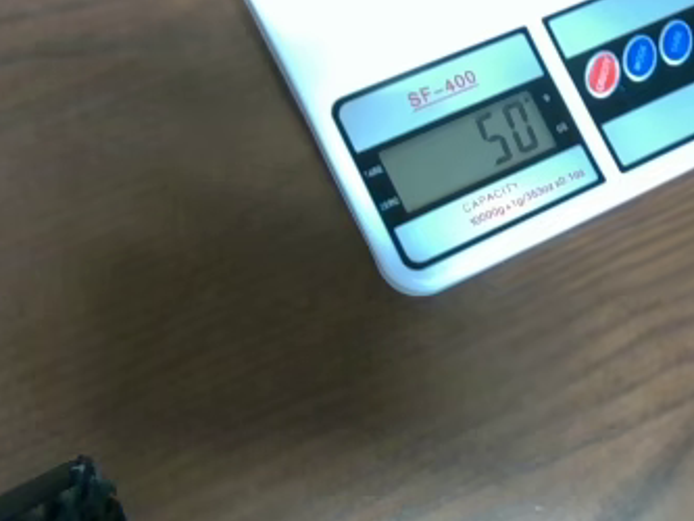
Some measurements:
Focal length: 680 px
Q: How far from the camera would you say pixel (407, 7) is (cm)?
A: 20.7 cm
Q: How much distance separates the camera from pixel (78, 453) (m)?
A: 0.196 m
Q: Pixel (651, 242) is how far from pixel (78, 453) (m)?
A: 0.181 m
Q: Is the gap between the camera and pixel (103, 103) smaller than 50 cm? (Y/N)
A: Y
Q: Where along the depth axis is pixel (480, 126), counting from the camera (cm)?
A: 20.0 cm
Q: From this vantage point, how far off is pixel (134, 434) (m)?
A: 0.197 m
